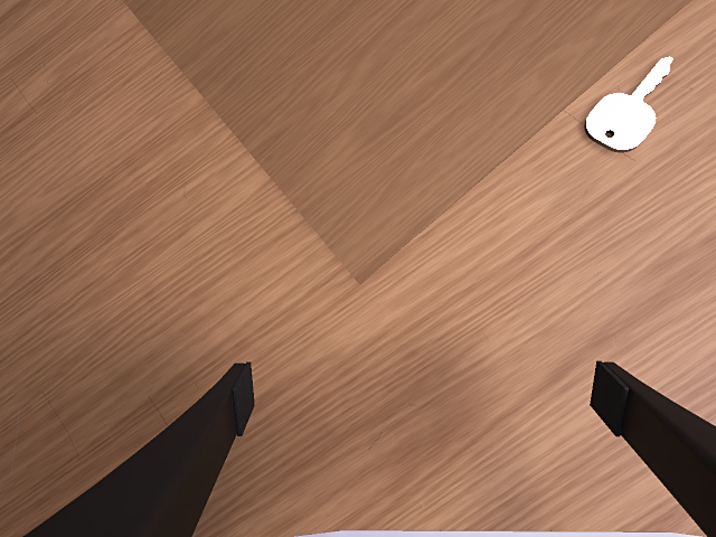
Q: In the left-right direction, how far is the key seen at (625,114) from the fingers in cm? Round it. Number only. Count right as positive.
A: +10
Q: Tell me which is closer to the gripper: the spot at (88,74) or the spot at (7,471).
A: spot at (7,471)
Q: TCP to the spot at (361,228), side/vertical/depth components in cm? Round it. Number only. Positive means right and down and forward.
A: -2, -3, +9
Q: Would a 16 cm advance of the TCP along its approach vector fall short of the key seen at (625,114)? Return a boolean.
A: false
